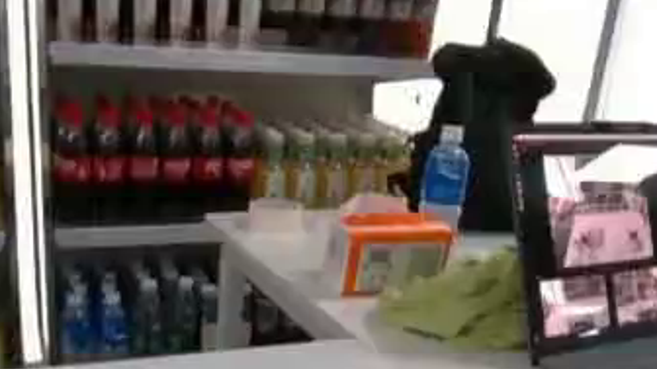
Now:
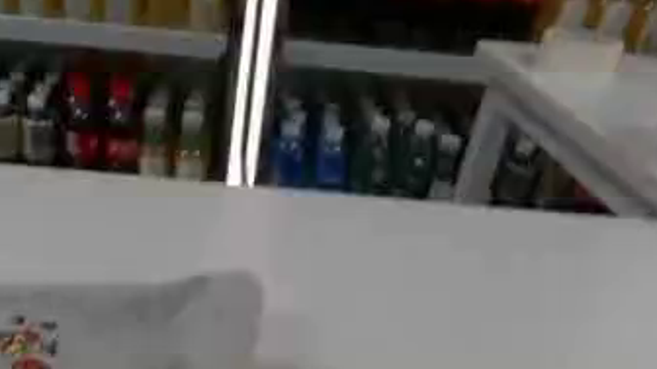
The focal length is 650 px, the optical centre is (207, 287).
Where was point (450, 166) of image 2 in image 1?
[213, 310]
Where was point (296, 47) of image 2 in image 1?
[65, 233]
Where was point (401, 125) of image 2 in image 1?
[170, 282]
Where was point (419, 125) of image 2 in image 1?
[182, 281]
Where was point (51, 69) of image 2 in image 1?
out of view
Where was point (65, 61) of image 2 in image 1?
out of view
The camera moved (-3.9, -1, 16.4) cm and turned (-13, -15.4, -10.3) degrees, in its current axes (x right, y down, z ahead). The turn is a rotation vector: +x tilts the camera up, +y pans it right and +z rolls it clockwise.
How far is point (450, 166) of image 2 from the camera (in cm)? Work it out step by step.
In image 1: (213, 310)
Lens distortion: small
Without the rotation = (213, 310) rotated by (13, 15.4, 10.3) degrees = (403, 176)
Shift in x = 403 − 450 = -47 px
Pixels from centre = 403 − 207 = 196 px
Depth = (focal length × move right − pixels from centre × move ahead) / shift = (650 × (-3.9) − 196 × 16.4) / (-47) = (-2535 − 3214.4) / (-47) = -5749.4 / (-47) = 122.3 cm
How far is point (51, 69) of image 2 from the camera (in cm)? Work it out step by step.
In image 1: out of view, so can't triangulate
Depth by eye ≈ 133.5 cm
